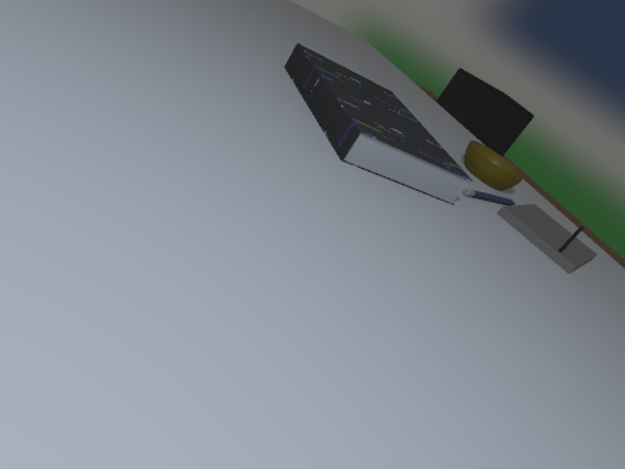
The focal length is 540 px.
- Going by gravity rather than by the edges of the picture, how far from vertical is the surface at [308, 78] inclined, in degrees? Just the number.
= 1
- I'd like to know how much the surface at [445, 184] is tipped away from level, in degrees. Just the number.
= 90
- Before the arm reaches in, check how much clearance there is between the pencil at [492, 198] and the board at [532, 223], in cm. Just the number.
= 0.7
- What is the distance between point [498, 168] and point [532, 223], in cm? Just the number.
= 9.5
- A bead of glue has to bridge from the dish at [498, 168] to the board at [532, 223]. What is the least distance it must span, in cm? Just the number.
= 3.2
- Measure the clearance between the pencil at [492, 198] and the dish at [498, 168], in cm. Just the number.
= 2.9
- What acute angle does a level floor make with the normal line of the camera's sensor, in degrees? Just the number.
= 26
